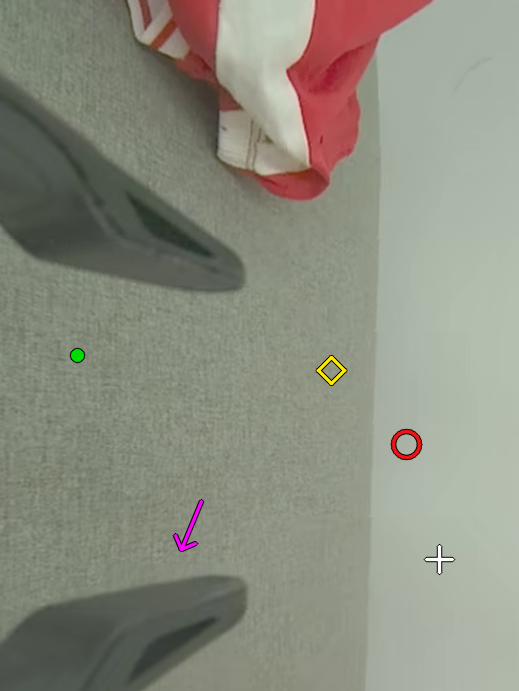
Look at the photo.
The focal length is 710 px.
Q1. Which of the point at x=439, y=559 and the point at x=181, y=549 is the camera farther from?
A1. the point at x=439, y=559

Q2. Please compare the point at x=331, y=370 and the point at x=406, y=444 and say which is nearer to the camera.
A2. the point at x=331, y=370

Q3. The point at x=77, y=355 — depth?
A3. 24.7 cm

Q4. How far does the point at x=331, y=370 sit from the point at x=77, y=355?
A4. 19.7 cm

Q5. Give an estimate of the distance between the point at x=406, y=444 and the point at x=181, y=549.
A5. 39.7 cm

